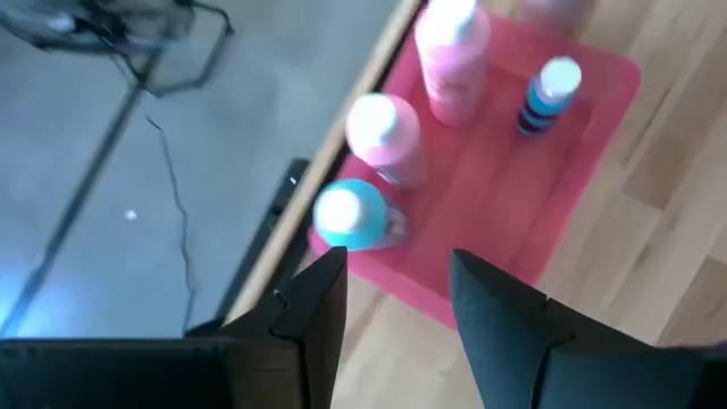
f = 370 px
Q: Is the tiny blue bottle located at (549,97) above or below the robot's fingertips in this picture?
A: The tiny blue bottle located at (549,97) appears above the robot's fingertips in the picture.
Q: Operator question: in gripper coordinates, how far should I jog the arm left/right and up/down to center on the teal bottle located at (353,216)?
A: Go 18mm to the left and 26mm down.
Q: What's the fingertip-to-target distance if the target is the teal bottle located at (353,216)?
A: 115mm, roughly.
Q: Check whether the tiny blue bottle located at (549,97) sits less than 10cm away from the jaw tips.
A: No.
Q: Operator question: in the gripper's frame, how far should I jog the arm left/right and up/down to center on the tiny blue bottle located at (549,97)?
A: It's 123mm to the right and 40mm up.
